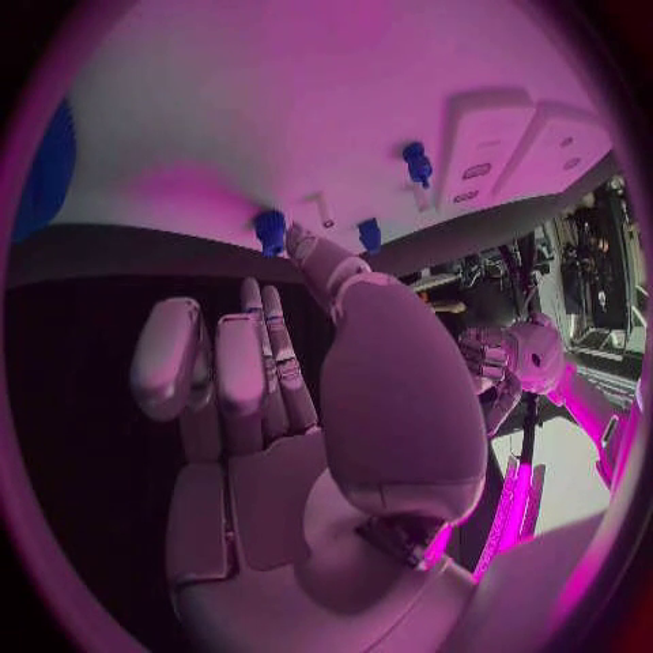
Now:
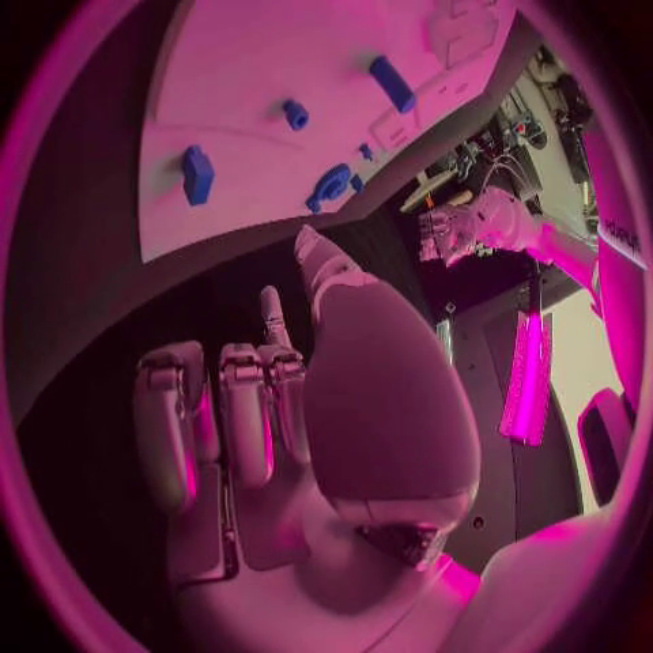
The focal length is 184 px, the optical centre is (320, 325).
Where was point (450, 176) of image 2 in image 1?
[453, 280]
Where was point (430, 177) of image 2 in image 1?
[433, 274]
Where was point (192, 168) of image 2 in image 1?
moved
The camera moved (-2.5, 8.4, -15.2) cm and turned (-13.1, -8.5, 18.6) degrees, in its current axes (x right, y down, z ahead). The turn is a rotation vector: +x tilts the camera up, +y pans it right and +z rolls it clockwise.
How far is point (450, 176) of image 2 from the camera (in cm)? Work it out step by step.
In image 1: (453, 280)
Lens distortion: too large to triangulate
Estimated depth ~ 106.5 cm
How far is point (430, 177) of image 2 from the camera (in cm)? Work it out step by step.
In image 1: (433, 274)
Lens distortion: too large to triangulate
Estimated depth ~ 118.5 cm
